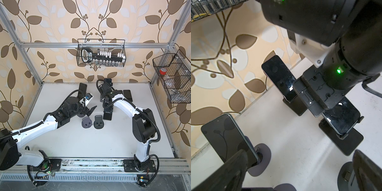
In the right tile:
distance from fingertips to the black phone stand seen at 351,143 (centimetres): 26
